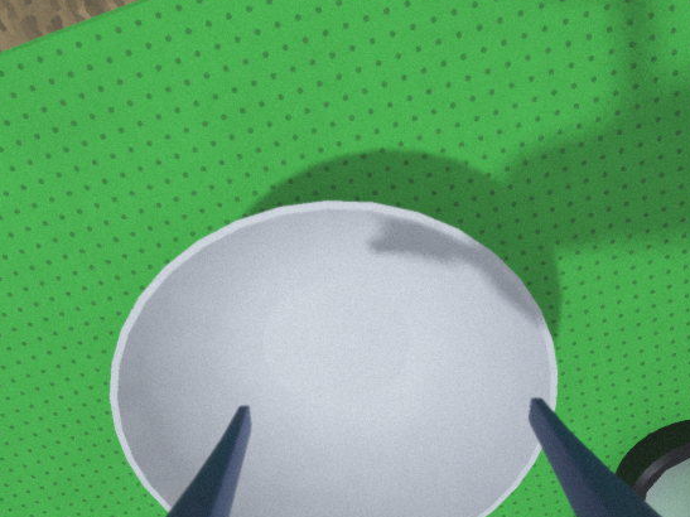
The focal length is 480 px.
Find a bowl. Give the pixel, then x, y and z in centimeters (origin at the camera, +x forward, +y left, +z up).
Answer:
(337, 380), at (27.5, 0.4, -7.0)

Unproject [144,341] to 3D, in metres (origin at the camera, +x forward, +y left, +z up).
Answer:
(0.208, 0.086, -0.036)

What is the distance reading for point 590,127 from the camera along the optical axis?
0.23 meters

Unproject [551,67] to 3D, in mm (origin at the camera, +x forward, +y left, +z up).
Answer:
(223, -95, 87)

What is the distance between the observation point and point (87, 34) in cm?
21.2

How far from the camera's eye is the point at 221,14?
21.1 centimetres

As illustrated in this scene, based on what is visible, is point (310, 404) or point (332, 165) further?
point (310, 404)

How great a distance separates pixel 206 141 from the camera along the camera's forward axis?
229mm

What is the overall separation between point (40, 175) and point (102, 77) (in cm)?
5.7

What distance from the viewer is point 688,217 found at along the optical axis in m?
0.25

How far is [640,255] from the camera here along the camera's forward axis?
0.845 feet

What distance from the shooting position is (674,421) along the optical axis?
11.77 inches

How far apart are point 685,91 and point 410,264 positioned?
0.15 meters

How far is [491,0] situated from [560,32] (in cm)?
3.5

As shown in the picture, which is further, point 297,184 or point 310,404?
point 310,404

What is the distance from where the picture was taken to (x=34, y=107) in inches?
8.74

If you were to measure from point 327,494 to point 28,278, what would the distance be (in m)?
0.20
